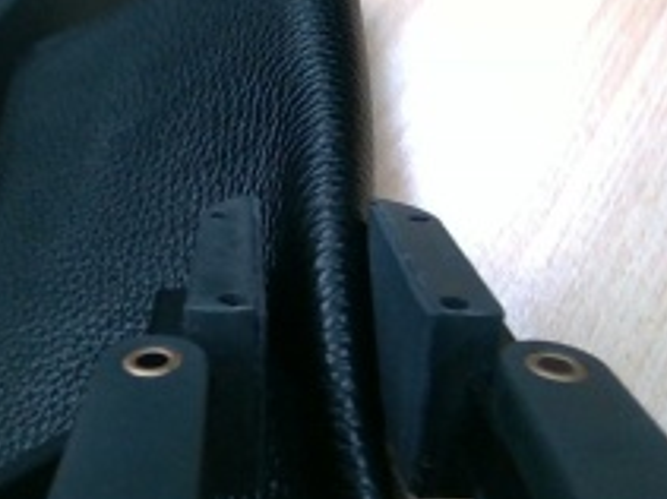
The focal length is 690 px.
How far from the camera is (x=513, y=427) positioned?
6.8 cm

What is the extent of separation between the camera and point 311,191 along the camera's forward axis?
10.5 cm

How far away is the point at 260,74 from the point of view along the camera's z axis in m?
0.132

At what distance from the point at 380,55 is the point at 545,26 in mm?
36

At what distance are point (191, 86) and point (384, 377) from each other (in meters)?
0.080

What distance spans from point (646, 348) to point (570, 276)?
0.055ft

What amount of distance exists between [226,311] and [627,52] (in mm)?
110

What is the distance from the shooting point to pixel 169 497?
5.2 centimetres

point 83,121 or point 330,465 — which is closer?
point 330,465

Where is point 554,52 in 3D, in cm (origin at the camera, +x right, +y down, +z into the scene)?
(4.6, -4.2, 14.9)

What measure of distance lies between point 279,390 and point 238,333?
0.070 ft

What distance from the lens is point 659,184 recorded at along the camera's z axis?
0.129m

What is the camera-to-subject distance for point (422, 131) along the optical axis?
14.9cm

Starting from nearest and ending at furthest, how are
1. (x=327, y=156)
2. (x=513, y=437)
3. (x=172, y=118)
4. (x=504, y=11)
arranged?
1. (x=513, y=437)
2. (x=327, y=156)
3. (x=172, y=118)
4. (x=504, y=11)

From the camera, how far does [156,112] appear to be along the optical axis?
0.140 metres

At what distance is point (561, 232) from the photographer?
0.130m

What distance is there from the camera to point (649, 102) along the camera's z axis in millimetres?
138

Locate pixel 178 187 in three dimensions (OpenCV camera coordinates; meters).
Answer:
(-0.028, -0.011, 0.122)

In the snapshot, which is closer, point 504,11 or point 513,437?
point 513,437

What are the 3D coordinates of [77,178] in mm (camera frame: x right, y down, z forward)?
(-54, -15, 137)

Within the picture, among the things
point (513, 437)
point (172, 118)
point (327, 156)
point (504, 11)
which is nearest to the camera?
point (513, 437)

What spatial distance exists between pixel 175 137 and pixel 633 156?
86mm

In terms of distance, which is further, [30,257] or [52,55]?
[52,55]
